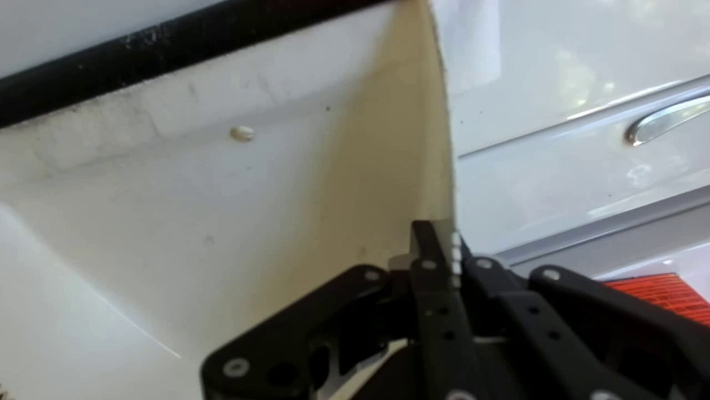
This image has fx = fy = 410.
Q: Which lies at a shorter distance from the camera: the surface at [430, 349] or the surface at [555, 198]?
A: the surface at [430, 349]
Q: Which lies at a shorter distance from the camera: the surface at [207, 131] or the surface at [489, 169]?
A: the surface at [207, 131]
Q: Which lies at a shorter distance from the camera: the surface at [441, 258] or the surface at [618, 293]?
A: the surface at [618, 293]
Q: I want to know how far the surface at [366, 54] is from the camera.
A: 18.2 cm
Q: how far apart the surface at [430, 349] and the surface at [618, 293]
A: 6.5 cm
Q: Estimate how far the surface at [555, 198] lies from the surface at [207, 131] in the physical scene.
A: 21.6 cm
Q: How much is the distance from the surface at [366, 54] to the surface at [441, 258]?
A: 10.0 cm
